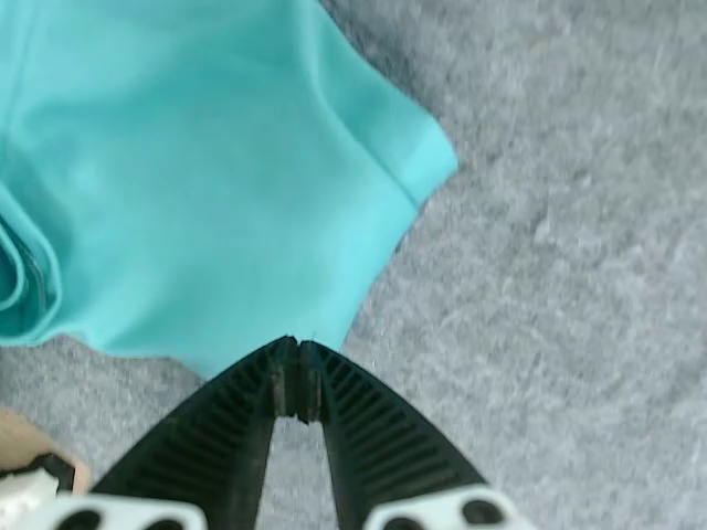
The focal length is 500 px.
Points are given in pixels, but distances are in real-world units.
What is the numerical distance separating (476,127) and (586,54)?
1.78 inches

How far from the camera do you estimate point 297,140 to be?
0.541ft

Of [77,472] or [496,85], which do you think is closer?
[496,85]

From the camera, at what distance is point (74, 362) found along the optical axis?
0.22 meters

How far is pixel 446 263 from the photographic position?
20.1 cm

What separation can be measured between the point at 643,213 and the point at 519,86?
0.07m

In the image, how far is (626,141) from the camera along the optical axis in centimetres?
18.7

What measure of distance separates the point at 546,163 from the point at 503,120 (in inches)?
0.92

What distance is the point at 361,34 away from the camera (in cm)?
18.0

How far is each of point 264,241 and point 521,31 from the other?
11.8 centimetres

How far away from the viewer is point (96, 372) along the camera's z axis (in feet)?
0.72

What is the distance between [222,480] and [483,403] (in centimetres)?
15.3

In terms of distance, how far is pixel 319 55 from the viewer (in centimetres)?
15.7

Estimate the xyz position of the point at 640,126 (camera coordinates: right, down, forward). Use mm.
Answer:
(103, -52, 185)

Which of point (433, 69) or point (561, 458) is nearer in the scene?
point (433, 69)

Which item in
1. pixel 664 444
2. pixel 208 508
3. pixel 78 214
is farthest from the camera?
pixel 664 444

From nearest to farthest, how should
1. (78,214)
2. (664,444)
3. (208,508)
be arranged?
(208,508) → (78,214) → (664,444)

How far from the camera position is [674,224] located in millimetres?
194

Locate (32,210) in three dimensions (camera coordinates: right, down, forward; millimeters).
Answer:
(-103, -17, 157)

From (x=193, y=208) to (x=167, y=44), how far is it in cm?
5.0

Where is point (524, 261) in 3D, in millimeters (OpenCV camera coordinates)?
(65, -2, 201)

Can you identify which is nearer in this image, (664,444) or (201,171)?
(201,171)

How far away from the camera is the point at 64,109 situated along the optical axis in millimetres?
155
